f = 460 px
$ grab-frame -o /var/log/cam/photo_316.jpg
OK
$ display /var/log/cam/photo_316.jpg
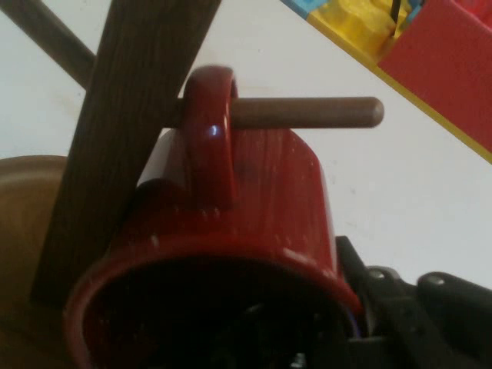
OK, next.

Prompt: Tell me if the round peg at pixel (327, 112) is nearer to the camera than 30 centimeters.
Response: yes

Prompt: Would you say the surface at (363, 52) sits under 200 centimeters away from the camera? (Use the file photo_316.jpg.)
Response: yes

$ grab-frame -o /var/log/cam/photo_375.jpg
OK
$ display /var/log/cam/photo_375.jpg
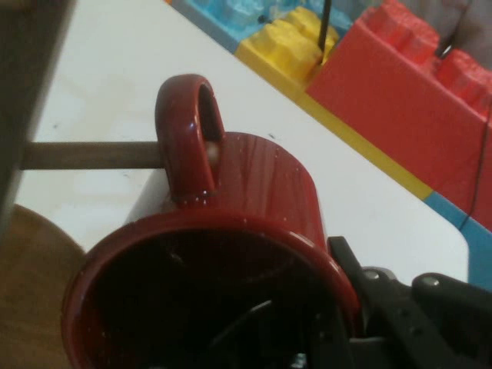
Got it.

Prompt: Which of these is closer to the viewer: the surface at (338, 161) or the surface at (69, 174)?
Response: I'd say the surface at (69, 174).

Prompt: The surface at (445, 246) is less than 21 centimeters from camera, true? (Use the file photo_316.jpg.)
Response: no

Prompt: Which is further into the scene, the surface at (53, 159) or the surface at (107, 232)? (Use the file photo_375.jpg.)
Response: That would be the surface at (107, 232).

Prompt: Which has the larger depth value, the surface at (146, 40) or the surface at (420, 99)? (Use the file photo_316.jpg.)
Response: It's the surface at (420, 99).

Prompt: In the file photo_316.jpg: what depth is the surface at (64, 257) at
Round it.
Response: The depth is 19 centimeters.

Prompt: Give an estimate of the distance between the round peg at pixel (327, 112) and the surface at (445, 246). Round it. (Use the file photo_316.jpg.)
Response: It's about 32 centimeters.

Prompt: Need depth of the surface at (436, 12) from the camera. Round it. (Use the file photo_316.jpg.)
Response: 79 centimeters or so.

